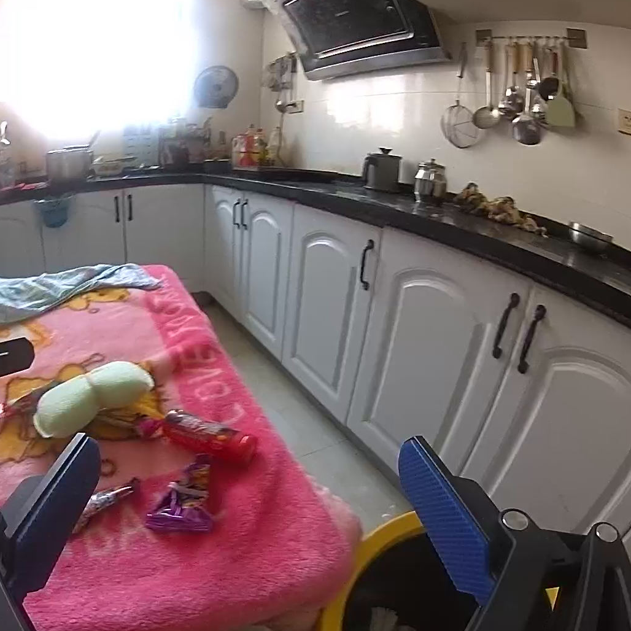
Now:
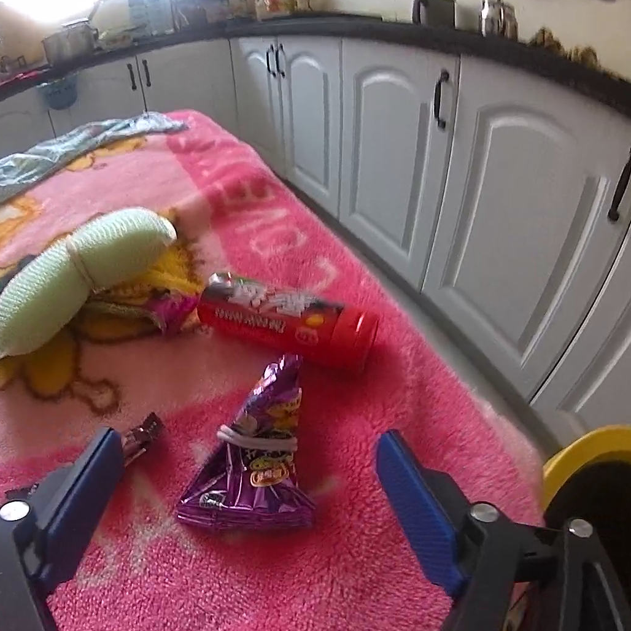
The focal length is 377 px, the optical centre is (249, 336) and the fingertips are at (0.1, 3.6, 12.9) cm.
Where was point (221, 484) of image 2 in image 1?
[168, 508]
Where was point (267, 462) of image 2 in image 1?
[192, 500]
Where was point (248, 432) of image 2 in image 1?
[183, 484]
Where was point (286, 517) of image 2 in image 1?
[199, 524]
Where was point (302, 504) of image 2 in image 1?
[208, 519]
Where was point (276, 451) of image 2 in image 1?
[197, 496]
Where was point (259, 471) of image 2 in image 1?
[187, 502]
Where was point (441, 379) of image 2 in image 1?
[291, 471]
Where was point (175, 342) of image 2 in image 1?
[148, 443]
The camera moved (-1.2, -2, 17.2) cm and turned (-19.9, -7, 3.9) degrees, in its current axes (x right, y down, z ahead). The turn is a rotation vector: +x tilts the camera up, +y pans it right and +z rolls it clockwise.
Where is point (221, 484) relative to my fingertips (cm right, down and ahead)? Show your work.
In image 1: (168, 508)
Lens distortion: too large to triangulate
Depth by eye: about 13.6 cm
Right of the camera: about -1.1 cm
Down from the camera: about 5.7 cm
Offset = (right, down, depth) - fingertips = (-1.1, 5.7, 13.6) - (0.1, 3.6, 12.9) = (-1.2, 2.1, 0.7) cm
Would closing now pinch that exact spot? no
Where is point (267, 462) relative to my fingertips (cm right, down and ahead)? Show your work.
In image 1: (192, 500)
Lens distortion: too large to triangulate
Depth by eye: about 14.0 cm
Right of the camera: about 0.7 cm
Down from the camera: about 4.9 cm
Offset = (right, down, depth) - fingertips = (0.7, 4.9, 14.0) - (0.1, 3.6, 12.9) = (0.6, 1.3, 1.1) cm
Would closing now pinch that exact spot? maybe
